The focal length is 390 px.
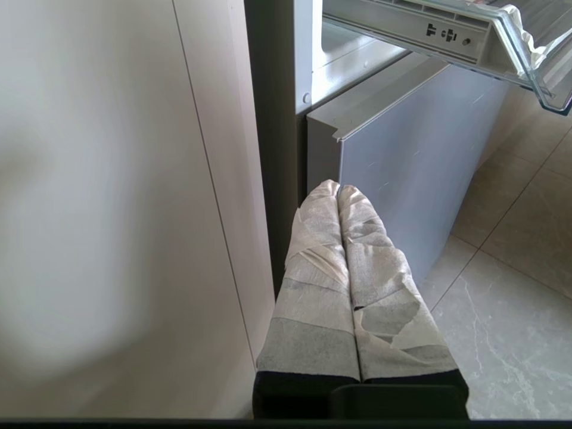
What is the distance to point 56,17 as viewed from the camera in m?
0.229

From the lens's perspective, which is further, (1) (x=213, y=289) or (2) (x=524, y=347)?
(2) (x=524, y=347)

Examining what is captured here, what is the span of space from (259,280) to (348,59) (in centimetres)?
31.8

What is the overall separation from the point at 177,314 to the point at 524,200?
4.742 feet

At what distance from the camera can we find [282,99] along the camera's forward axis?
1.338ft

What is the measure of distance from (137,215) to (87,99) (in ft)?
0.363

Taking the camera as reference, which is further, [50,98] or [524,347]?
[524,347]

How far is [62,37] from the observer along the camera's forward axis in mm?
236

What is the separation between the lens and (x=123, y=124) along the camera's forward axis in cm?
29.3

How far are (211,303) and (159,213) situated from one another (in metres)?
0.179

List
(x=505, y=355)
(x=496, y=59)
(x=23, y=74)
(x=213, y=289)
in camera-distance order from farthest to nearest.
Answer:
(x=505, y=355) > (x=213, y=289) > (x=496, y=59) > (x=23, y=74)

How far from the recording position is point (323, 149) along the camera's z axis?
1.366 feet

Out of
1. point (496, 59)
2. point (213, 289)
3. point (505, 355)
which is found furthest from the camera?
point (505, 355)

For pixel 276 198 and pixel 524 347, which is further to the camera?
pixel 524 347

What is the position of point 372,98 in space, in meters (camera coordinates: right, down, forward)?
(0.097, -0.131, 0.439)

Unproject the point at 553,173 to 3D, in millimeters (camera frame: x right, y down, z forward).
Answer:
(1092, -168, 1552)

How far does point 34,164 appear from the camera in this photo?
25.9cm

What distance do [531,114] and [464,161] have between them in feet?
4.422

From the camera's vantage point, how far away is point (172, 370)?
0.502m

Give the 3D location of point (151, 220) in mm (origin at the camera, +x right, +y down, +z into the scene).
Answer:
(-121, 5, 360)

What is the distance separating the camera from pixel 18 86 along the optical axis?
9.12 inches

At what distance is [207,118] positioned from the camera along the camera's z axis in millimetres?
351

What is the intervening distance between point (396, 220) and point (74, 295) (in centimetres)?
47.6
